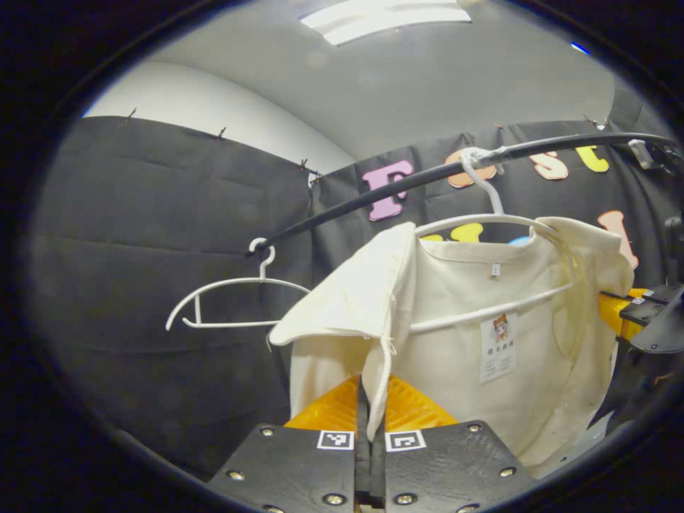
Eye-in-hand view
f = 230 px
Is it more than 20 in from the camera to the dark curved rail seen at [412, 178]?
No

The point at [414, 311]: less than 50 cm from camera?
Yes

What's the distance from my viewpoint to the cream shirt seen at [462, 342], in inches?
7.5 in

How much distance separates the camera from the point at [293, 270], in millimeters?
1085 mm

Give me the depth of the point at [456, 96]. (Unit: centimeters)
143.0 cm

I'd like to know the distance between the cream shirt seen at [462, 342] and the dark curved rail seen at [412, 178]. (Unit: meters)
0.218 m

